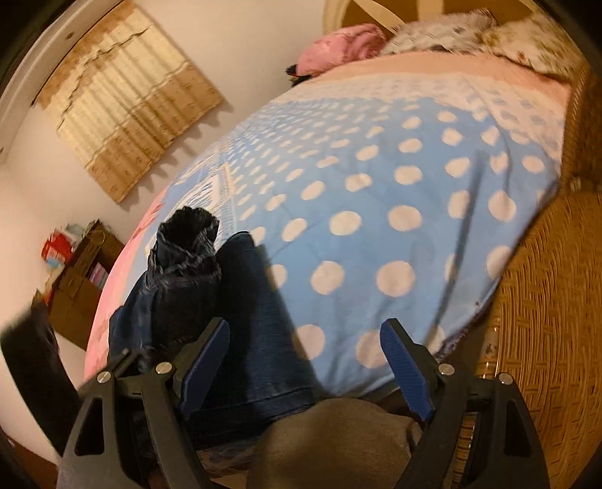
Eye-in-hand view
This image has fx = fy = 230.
Please compare pixel x=270, y=378 and the spot at pixel x=240, y=308 and say which is nearer to the camera.
Answer: Pixel x=270, y=378
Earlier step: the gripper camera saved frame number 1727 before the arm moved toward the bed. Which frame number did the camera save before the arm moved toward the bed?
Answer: Frame 1727
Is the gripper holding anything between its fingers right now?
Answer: No, its fingers are open with nothing gripped between them.
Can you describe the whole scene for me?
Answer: It's a bedroom seen at a tilt, with a large bed under a light blue, polka-dotted cover and some pillows at the far end. Dark blue denim lies beside the bed near the open gripper, and woven brown furniture stands on the right. A patterned curtain hangs on the far wall, with a small wooden cabinet below it.
Length of the straight line joining the bedspread at pixel x=395, y=225 and the spot at pixel x=240, y=308?
Answer: 158mm
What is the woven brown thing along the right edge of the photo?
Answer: Wicker furniture
